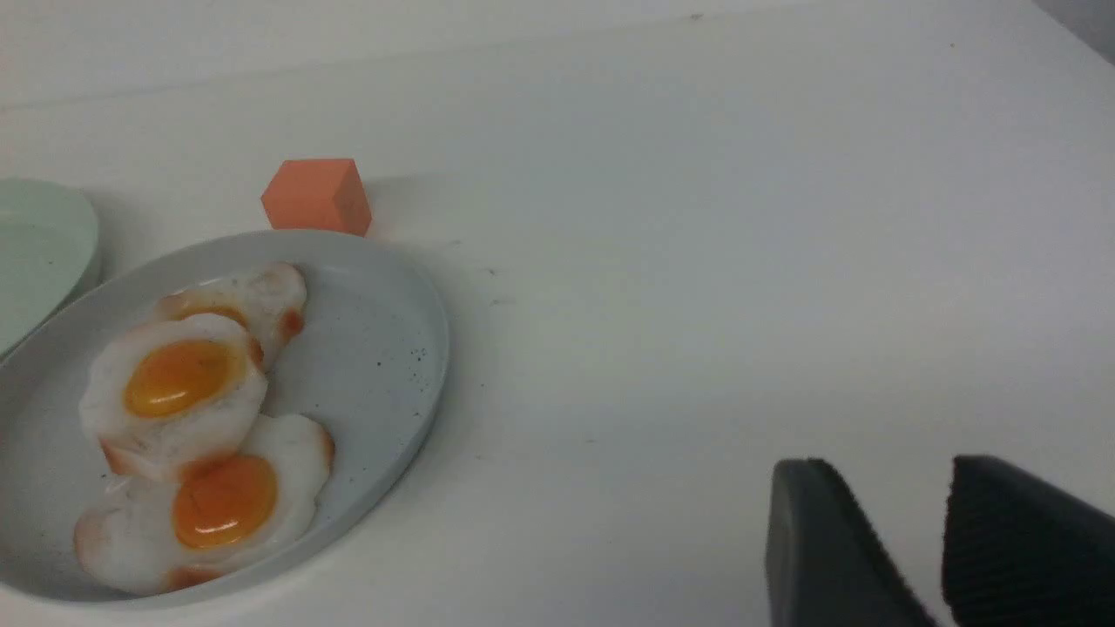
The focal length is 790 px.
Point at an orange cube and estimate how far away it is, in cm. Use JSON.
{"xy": [315, 196], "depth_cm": 36.6}
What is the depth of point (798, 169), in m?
0.403
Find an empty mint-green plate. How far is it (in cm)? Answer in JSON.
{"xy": [38, 245], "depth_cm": 41.1}
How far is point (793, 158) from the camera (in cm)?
41.0
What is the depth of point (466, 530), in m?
0.271
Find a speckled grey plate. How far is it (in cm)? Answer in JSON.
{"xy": [383, 322], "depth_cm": 34.7}
